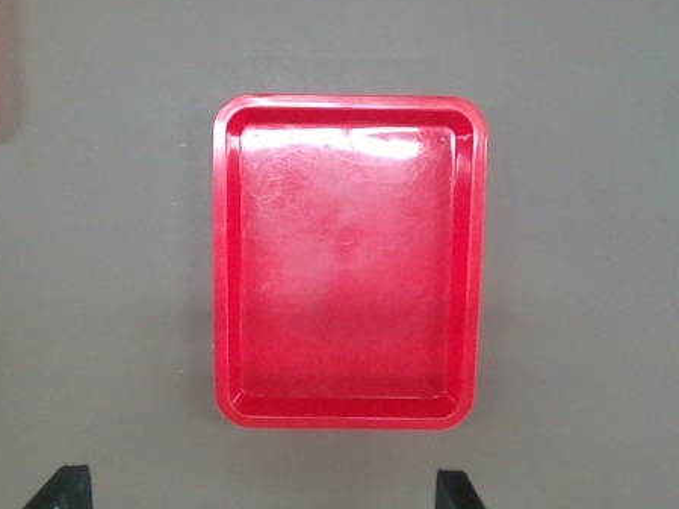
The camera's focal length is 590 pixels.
please estimate depth for the spot at (130,186)
Answer in mm. Digits only.
589
Estimate the distance from the camera to the spot at (604,271). Answer in mm. Digits only.
622
Give an estimate of the distance between the spot at (325,452) and the spot at (604,271). Answer in mm. Digits only.
351
How far is the spot at (443,450) from where the picture was taken? Answer in mm. Digits only.
635
What depth would a depth sensor at the camera report for the spot at (313,405)? Answer in mm. Digits only.
609
From this vantage point, how far off is the spot at (451,14)? Answer in mm. Digits only.
588
